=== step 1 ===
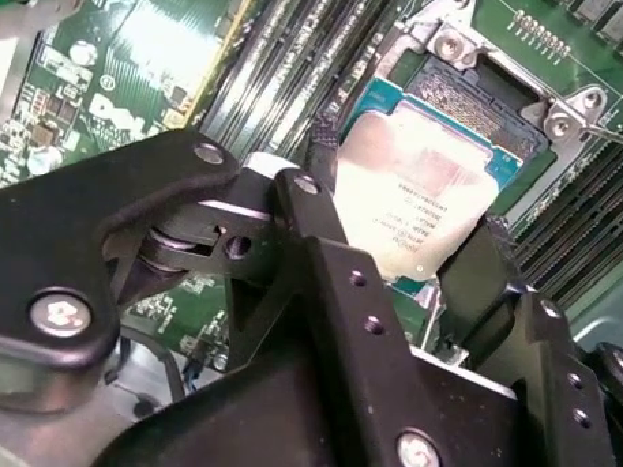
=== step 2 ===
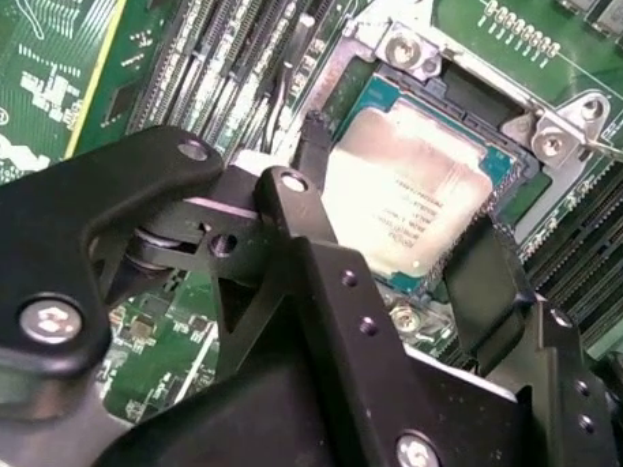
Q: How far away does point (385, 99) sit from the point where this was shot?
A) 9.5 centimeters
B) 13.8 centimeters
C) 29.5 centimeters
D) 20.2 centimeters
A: B)
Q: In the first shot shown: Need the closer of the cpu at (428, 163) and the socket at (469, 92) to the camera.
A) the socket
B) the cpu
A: B)
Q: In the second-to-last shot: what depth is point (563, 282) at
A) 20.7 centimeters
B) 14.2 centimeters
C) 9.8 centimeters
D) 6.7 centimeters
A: A)
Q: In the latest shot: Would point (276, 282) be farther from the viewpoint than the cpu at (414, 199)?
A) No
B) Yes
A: A)
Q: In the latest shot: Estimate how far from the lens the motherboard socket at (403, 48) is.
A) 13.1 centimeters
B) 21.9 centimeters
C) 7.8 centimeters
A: A)
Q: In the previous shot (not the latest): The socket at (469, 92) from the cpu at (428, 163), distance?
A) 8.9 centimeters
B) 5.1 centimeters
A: B)
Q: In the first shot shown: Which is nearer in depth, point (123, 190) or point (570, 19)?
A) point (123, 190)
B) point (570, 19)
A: A)
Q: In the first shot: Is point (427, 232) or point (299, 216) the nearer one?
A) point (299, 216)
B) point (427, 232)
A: A)
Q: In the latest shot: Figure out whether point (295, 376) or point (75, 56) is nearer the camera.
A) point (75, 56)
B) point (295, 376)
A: B)
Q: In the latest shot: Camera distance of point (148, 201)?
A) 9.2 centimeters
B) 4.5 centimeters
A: A)
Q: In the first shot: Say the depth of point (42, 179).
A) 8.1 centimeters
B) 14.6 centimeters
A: A)
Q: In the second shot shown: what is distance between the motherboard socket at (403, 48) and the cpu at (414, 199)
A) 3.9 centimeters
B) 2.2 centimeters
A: A)
